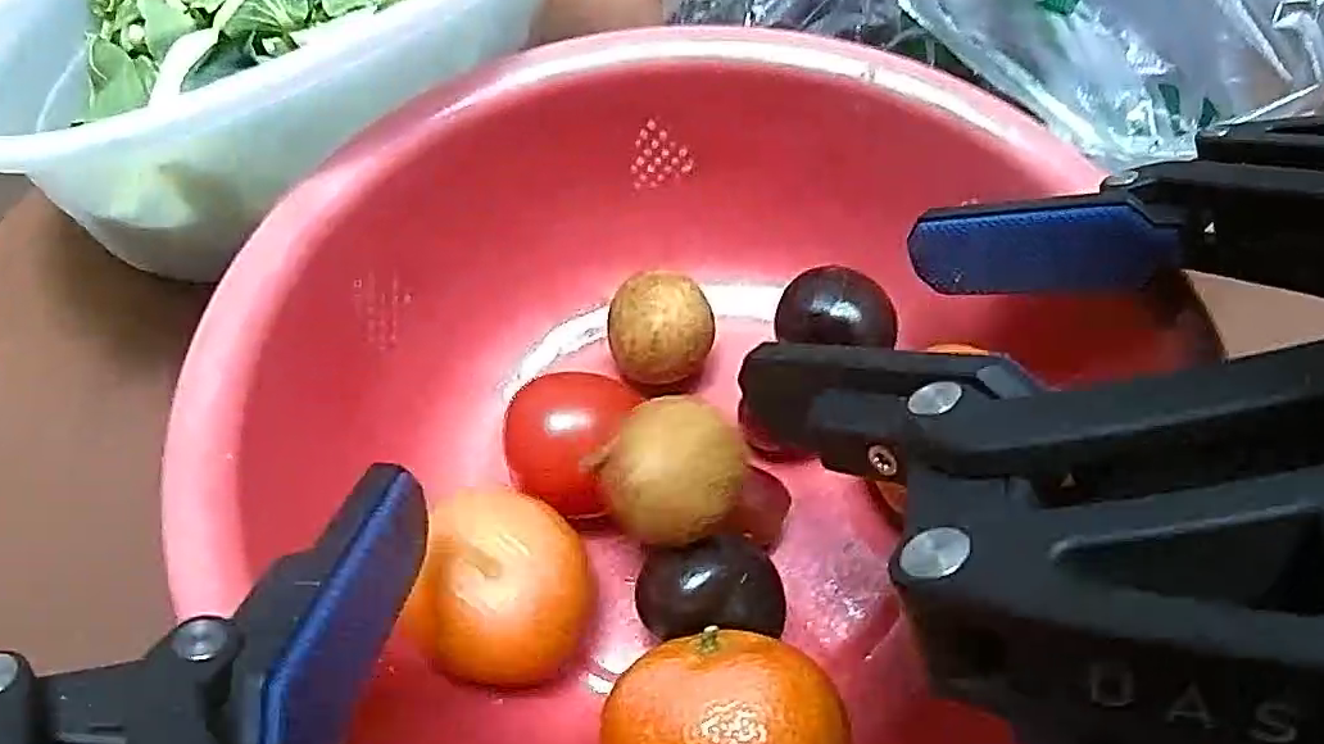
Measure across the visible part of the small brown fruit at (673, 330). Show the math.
Actual size ≈ 2.4 cm
Edge pixels: (608, 330), (715, 330)
Size in pixels = 715 − 608 = 107 px
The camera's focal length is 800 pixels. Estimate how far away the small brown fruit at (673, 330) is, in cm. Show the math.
Depth = focal length × actual size / size in pixels = 800 × 2.4 / 107 = 17.9 cm
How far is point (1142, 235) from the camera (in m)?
0.121
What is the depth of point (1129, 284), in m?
0.127
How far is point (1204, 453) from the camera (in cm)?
6.8
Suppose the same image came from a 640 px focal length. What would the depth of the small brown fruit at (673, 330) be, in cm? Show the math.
Depth = focal length × actual size / size in pixels = 640 × 2.4 / 107 = 14.4 cm
